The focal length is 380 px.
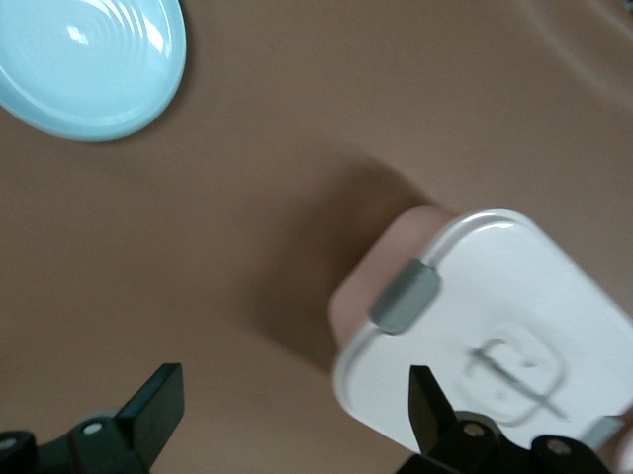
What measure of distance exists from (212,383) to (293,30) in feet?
1.375

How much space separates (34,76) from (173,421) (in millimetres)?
359

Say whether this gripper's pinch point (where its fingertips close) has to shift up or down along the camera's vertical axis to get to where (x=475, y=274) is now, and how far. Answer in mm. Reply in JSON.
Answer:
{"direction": "up", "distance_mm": 34}

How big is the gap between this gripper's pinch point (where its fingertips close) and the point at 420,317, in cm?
19.0

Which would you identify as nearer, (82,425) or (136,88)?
(82,425)

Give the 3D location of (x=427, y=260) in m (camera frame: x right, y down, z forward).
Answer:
(0.090, 0.016, 0.319)

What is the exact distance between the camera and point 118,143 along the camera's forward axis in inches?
14.90

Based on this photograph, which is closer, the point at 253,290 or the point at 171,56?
the point at 171,56

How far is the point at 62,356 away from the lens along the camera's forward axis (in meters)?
0.431

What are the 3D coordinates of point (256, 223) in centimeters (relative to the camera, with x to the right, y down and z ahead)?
(-7.1, -2.0, 43.3)

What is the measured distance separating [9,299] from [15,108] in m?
0.198

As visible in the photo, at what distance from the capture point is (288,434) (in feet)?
1.742

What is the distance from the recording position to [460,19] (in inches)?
16.25

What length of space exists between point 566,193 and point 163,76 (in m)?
0.505

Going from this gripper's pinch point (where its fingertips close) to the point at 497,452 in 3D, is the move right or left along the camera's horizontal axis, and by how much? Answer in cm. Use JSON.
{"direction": "right", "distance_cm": 5.7}

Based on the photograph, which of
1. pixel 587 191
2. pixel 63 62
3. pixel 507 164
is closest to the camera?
pixel 63 62

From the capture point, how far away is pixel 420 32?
0.408 meters

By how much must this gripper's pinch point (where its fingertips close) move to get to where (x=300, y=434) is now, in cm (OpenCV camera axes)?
(-1.7, 21.0, 37.1)

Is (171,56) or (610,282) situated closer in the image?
(171,56)

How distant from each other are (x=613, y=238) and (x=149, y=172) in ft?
2.034

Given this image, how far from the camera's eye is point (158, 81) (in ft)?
1.183

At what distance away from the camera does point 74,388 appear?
44.5 centimetres

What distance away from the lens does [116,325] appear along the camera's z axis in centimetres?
43.3

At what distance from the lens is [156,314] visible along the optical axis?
44.0 cm

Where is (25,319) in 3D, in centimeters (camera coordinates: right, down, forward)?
(-31.8, 8.5, 41.0)

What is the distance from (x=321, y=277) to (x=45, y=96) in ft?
1.096

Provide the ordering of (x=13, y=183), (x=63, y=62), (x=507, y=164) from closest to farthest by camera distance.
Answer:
(x=63, y=62)
(x=13, y=183)
(x=507, y=164)
